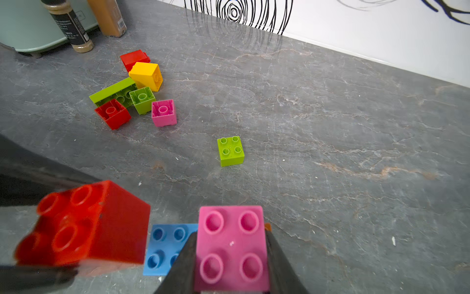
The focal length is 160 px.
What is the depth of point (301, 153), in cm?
24.2
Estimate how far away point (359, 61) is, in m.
0.384
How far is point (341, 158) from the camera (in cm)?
24.2
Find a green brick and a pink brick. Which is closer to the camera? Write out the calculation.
Green brick: pixel (230, 149), depth ≈ 21.7 cm
Pink brick: pixel (230, 246), depth ≈ 7.3 cm
Compare the depths: 7.3 < 21.7
Closer to the camera: pink brick
